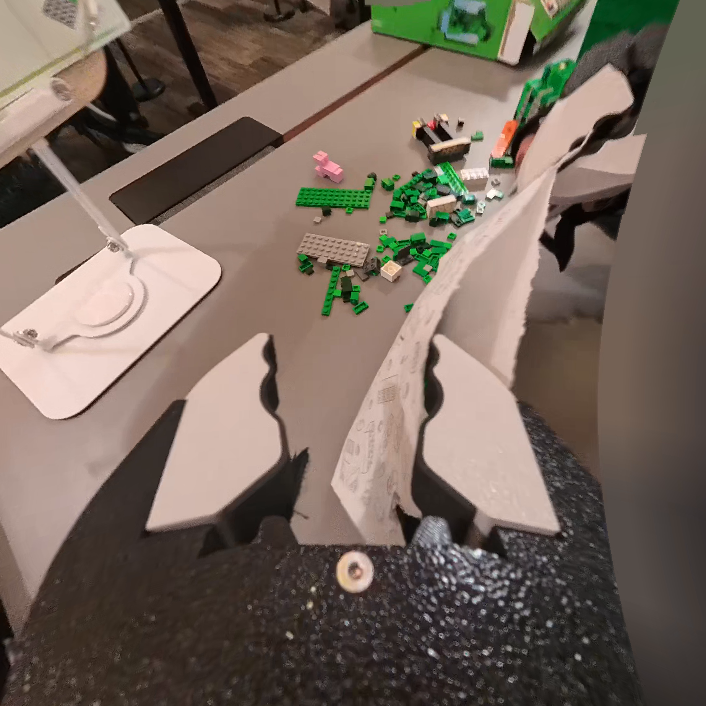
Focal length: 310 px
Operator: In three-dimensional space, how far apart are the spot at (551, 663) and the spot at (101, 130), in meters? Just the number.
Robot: 2.490
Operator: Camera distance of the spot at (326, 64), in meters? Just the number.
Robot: 0.570
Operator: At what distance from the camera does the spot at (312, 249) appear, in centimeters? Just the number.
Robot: 35.9
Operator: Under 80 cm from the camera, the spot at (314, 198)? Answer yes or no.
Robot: yes
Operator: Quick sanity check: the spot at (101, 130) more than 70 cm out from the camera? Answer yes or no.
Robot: yes
